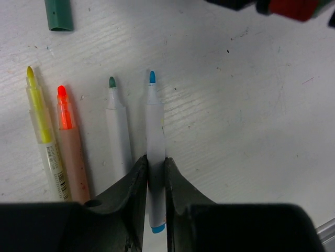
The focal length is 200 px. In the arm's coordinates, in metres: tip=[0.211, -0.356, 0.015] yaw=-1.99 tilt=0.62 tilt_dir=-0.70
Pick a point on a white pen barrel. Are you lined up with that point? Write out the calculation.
White pen barrel: at (155, 126)
Where the gripper would land if lowered straight down: (159, 161)
Offset right in the picture ≈ -0.005 m
Offset up in the picture ≈ 0.031 m
Picture right, in the arm's axes = (cos(yaw), sin(yaw)) = (cos(-1.99), sin(-1.99)) = (-0.407, -0.913)
Picture up, in the arm's axes = (-sin(yaw), cos(yaw)) = (0.913, -0.407)
Move = offset right · picture right + offset up · picture up = -0.005 · (-0.407, -0.913) + 0.031 · (0.913, -0.407) = (0.030, -0.008) m
Target = tip + move = (0.211, -0.356) + (0.030, -0.008) = (0.241, -0.364) m
Distance to move = √(0.030² + (-0.008)²) = 0.031 m
Lined up (within 0.02 m)? 0.031 ≥ 0.02, so no
